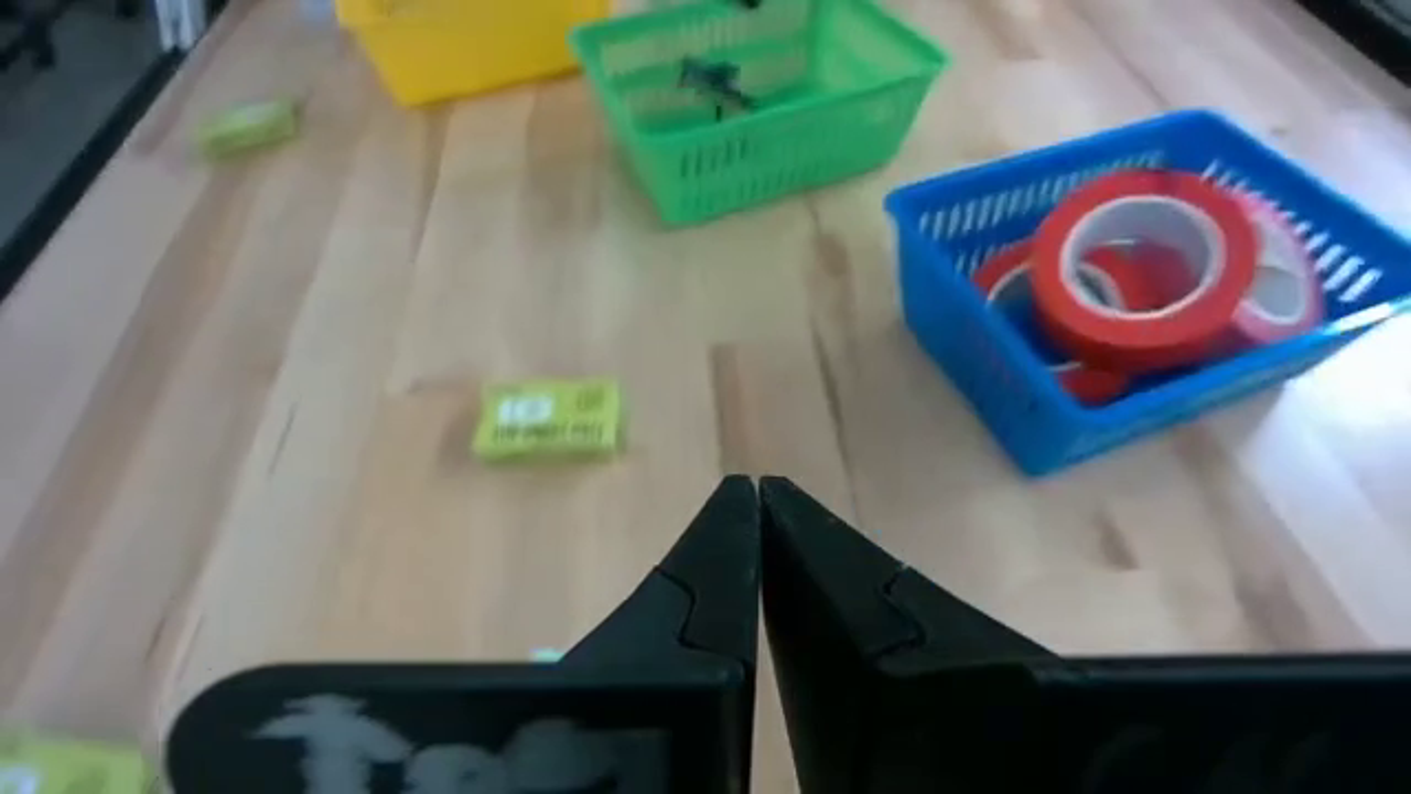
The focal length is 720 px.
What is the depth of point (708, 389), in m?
0.284
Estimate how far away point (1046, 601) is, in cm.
22.9
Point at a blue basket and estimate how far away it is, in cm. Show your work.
Pixel: (973, 210)
Endpoints: (927, 349), (1333, 189)
Span in pixels = √((1333 − 927)² + (349 − 189)²) = 436 px
Real span ≈ 15.3 cm
Distance from the camera = focal length × real span ÷ span in pixels = 720 × 15.3 ÷ 436 = 25.3 cm
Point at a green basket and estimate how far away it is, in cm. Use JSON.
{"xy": [841, 67], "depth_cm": 39.1}
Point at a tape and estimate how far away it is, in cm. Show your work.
Pixel: (1158, 208)
Endpoints: (1145, 170), (1145, 371)
Span in pixels = 371 − 170 = 201 px
Real span ≈ 6.4 cm
Distance from the camera = focal length × real span ÷ span in pixels = 720 × 6.4 ÷ 201 = 22.9 cm
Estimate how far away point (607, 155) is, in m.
0.382
